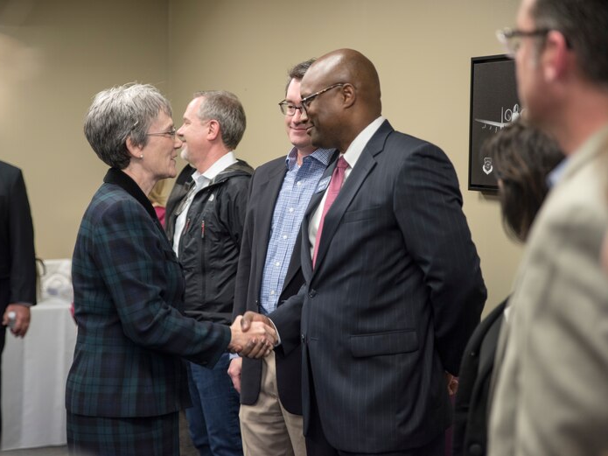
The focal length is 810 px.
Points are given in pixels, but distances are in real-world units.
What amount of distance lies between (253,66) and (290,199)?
246 centimetres

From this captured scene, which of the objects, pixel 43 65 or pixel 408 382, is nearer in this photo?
pixel 408 382

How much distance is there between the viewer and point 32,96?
216 inches

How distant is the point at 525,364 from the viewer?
34.7 inches

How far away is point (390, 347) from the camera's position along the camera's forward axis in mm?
2080

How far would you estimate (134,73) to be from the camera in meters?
5.95

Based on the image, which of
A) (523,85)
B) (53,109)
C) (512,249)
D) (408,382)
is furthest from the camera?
(53,109)

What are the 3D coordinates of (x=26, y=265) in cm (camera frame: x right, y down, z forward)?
(-123, 17, 359)

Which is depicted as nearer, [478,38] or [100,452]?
[100,452]

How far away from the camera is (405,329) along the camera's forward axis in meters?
2.08

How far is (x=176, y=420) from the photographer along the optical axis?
2.32 metres

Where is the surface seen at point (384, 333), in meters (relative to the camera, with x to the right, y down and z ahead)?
(0.21, 0.27, 2.08)

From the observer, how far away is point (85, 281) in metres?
2.20

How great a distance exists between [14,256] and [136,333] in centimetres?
168

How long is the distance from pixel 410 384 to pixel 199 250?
1.50 metres

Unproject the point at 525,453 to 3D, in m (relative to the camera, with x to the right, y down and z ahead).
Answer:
(0.24, 0.24, 0.86)

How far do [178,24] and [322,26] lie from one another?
2.00 meters

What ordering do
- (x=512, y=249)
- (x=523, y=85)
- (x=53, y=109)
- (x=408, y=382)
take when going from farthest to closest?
1. (x=53, y=109)
2. (x=512, y=249)
3. (x=408, y=382)
4. (x=523, y=85)

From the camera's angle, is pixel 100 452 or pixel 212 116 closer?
pixel 100 452

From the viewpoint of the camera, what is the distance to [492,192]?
3.21m

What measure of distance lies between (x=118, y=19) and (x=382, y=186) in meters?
4.30

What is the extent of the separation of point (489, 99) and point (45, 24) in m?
3.53

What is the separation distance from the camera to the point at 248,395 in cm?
271
